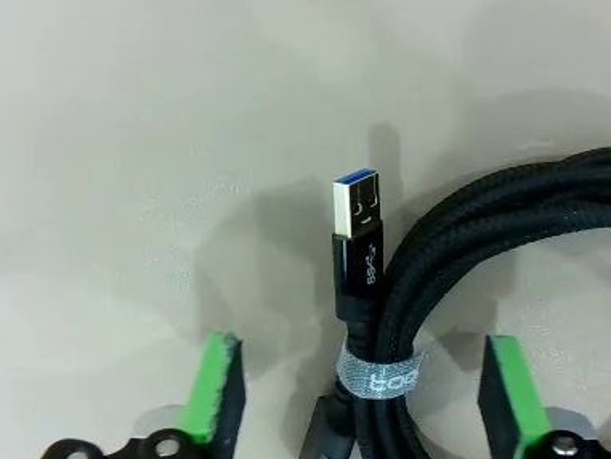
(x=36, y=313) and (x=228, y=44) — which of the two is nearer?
(x=228, y=44)

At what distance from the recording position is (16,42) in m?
0.14

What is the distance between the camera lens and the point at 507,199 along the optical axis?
127mm

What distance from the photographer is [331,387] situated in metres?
0.16

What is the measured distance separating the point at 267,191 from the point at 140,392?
0.253ft

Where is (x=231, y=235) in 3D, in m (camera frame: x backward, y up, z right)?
(-0.149, -0.002, -0.019)

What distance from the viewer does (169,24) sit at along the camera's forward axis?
5.19 inches

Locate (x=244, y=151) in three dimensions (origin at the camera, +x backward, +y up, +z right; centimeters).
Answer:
(-14.1, 1.9, -1.5)

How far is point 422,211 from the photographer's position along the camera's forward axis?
14.2cm

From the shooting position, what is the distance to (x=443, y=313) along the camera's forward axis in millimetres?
151

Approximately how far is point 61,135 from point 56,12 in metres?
0.03

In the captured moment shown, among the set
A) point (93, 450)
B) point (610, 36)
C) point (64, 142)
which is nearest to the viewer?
point (93, 450)

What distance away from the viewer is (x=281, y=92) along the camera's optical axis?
135 mm

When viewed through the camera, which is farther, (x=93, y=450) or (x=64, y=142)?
(x=64, y=142)

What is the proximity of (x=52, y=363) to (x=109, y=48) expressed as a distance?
0.10m

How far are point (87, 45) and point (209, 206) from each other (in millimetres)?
52

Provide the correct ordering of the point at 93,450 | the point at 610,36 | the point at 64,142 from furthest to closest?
1. the point at 64,142
2. the point at 610,36
3. the point at 93,450

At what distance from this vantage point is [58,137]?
0.14 m

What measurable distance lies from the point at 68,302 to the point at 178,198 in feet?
0.16

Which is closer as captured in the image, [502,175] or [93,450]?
[93,450]

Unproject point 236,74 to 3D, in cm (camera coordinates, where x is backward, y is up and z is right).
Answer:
(-13.5, 3.7, -1.7)

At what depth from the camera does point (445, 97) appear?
13.2 cm

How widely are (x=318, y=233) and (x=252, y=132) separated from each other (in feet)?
0.10
